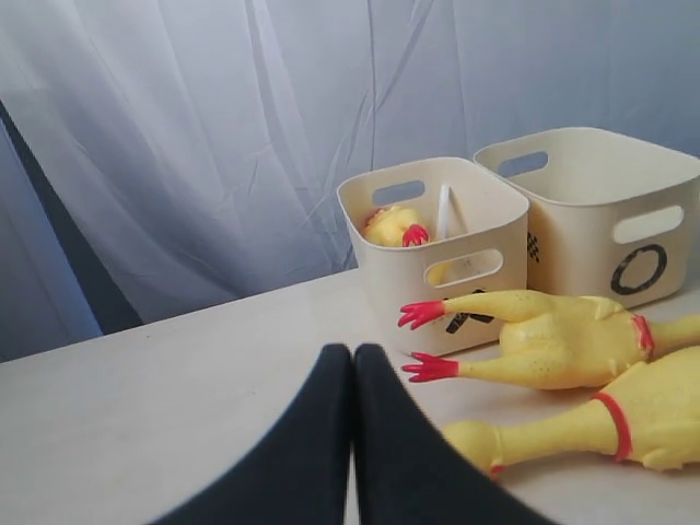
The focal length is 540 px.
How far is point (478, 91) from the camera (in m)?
0.87
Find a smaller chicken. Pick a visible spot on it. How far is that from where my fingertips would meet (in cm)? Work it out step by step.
Where the fingertips would meet: at (355, 381), depth: about 12.0 cm
Smaller chicken: at (562, 341), depth: about 47.8 cm
Ahead = object depth - fingertip depth = 47.8 - 12.0 = 35.8 cm
Right of the fingertips: about 18.7 cm
Down from the fingertips: about 5.9 cm
Distance = sqrt(ahead^2 + right^2 + down^2) = sqrt(35.8^2 + 18.7^2 + 5.9^2) = 40.8 cm
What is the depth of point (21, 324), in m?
1.04
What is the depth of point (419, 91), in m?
0.85
